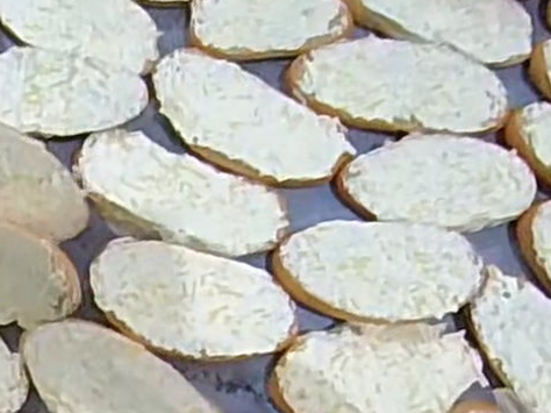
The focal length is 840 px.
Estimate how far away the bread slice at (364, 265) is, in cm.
37.0
